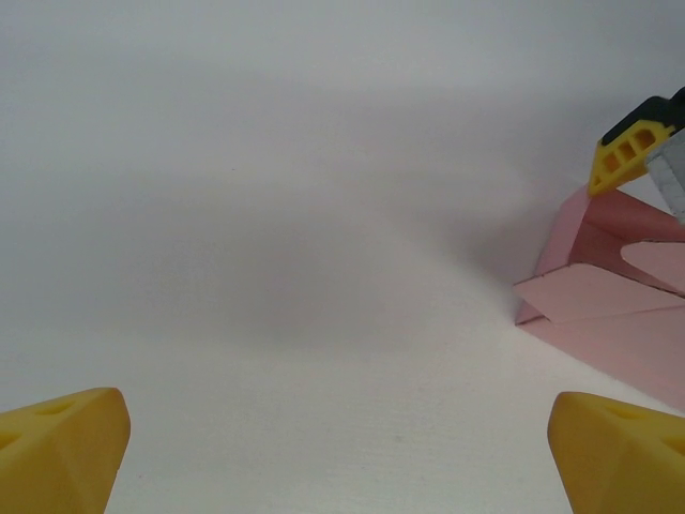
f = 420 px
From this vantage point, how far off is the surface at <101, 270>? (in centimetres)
Roughly 25.8 cm.
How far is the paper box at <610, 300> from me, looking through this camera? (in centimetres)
Maybe 21.6 cm.
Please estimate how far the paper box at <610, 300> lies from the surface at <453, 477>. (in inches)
That's roughly 5.3 in.
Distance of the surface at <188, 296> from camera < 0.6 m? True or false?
true
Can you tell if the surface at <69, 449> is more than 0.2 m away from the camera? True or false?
false
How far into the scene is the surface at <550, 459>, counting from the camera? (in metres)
About 0.258 m from the camera.
